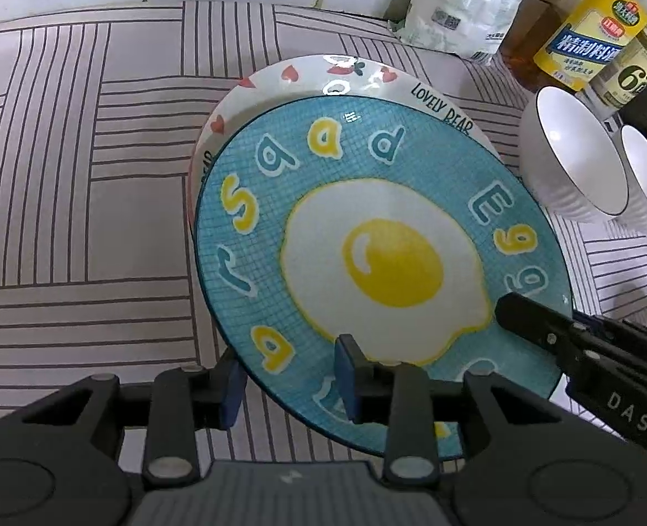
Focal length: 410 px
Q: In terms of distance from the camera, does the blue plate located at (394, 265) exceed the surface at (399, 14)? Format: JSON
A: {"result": false}
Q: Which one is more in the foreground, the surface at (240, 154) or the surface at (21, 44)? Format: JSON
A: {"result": "surface at (240, 154)"}
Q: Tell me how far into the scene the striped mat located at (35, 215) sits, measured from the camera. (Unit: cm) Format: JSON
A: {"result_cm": 18.8}
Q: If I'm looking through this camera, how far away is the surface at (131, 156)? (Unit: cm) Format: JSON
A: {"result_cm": 21.7}
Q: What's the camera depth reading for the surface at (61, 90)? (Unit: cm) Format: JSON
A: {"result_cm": 21.4}
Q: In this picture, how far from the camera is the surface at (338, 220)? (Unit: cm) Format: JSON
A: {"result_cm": 20.2}
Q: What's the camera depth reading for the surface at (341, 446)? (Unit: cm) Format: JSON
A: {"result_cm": 20.5}
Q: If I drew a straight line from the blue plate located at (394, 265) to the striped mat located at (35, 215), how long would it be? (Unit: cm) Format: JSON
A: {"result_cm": 19.6}
